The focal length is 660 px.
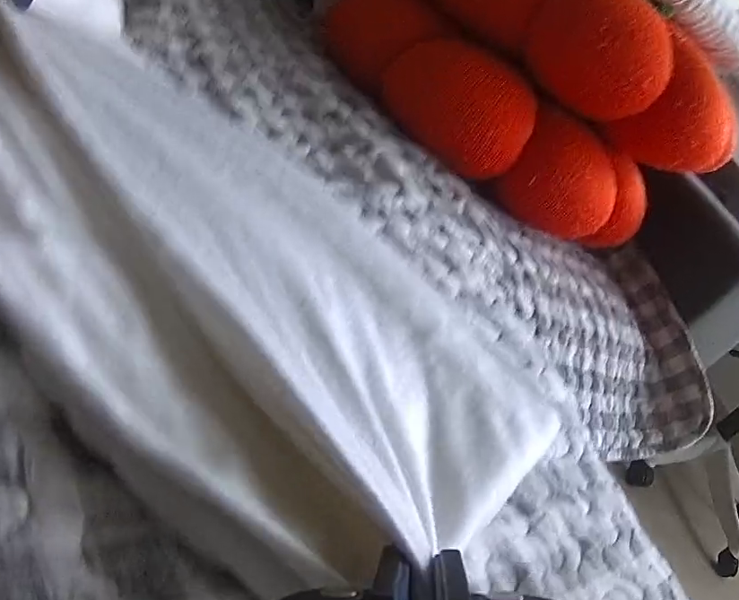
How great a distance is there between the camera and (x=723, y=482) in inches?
53.01

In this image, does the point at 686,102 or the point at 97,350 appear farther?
the point at 686,102

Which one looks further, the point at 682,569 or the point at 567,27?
the point at 682,569

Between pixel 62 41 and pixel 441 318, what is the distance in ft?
0.62

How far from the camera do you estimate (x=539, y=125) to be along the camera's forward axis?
1.730 ft

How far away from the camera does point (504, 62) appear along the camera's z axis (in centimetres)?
52.8

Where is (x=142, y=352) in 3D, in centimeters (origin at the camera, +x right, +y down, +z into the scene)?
(-5.5, 1.2, 15.6)

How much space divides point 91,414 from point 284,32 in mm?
492

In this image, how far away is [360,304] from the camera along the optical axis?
20.1 centimetres

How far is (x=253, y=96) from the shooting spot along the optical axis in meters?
0.40

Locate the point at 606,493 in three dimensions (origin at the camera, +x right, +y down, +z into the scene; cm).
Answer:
(10.7, 8.6, 27.9)

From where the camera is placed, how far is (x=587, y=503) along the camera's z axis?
26.4 cm

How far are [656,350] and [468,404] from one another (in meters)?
0.50

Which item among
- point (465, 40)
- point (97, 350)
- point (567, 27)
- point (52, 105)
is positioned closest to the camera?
point (97, 350)

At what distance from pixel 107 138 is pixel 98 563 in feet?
0.45

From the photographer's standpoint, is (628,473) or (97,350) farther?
(628,473)

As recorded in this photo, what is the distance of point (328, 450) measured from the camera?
0.462 ft

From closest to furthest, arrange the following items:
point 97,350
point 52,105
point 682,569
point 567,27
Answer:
point 97,350 → point 52,105 → point 567,27 → point 682,569

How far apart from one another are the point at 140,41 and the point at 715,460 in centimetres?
147.1

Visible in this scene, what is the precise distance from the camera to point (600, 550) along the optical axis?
0.24m

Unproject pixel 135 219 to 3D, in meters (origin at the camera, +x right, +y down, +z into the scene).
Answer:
(-0.063, -0.023, 0.174)

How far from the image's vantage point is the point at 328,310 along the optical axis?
0.19 meters

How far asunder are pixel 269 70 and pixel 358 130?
0.275 ft
